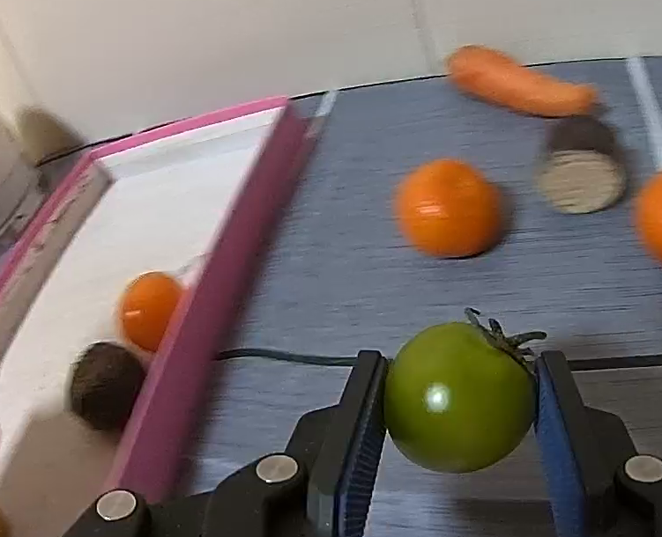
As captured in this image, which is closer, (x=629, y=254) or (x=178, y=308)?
(x=629, y=254)

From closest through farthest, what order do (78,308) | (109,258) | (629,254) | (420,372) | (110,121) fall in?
1. (420,372)
2. (629,254)
3. (78,308)
4. (109,258)
5. (110,121)

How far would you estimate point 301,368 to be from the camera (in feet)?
0.684

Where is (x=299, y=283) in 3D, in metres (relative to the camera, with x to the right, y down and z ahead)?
(-0.014, 0.007, 0.241)

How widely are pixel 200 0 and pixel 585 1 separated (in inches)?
10.13

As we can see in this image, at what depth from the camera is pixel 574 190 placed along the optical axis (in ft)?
0.653

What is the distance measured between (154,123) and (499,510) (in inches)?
16.31

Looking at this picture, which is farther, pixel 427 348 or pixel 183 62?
pixel 183 62

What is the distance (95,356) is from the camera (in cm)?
22.5

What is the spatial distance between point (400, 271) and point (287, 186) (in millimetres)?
104

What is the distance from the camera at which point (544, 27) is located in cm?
27.9

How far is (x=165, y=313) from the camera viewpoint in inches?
9.03

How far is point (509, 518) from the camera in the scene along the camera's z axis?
0.459 feet

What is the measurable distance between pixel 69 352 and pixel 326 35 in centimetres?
25.2

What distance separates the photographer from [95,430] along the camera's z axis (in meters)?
0.228

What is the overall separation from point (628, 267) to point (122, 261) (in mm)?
276

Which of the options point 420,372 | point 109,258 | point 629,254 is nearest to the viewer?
point 420,372

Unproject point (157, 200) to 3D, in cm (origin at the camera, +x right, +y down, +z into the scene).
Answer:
(-11.9, -4.3, 35.2)

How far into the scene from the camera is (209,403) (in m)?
0.213

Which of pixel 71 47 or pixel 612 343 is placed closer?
pixel 612 343

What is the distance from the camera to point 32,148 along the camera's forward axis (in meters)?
0.534

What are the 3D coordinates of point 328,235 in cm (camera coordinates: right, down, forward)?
(-0.1, -1.5, 25.7)

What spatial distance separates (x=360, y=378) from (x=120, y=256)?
0.831 ft
